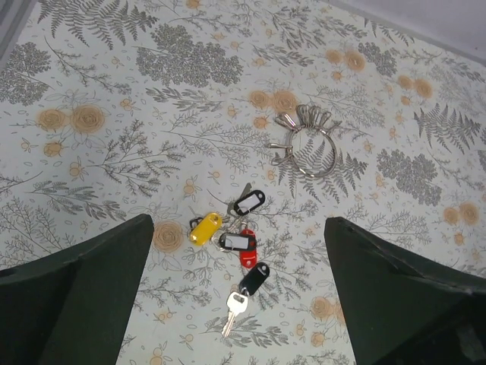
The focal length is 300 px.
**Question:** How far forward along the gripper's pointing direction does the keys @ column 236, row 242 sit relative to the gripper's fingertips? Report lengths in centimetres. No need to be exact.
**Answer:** 11 centimetres from the fingertips.

